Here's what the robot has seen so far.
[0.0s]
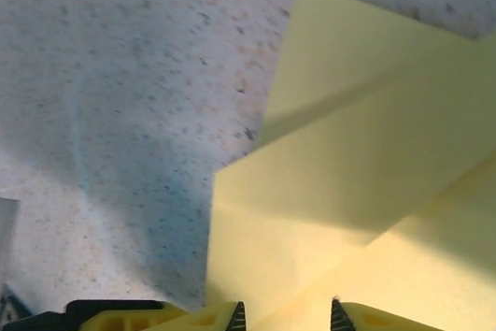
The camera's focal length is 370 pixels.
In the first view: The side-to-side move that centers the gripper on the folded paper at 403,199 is three centimetres right.
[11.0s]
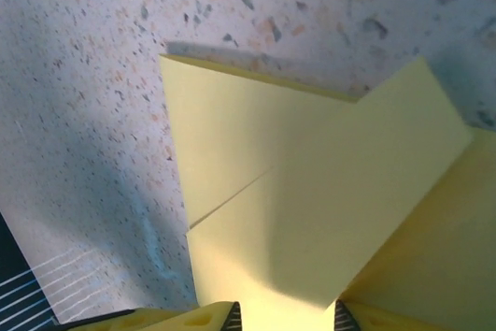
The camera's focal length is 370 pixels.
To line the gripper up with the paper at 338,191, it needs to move one centimetre right.
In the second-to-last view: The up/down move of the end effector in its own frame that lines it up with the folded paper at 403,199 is two centimetres up.
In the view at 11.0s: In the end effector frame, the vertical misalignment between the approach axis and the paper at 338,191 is four centimetres up.
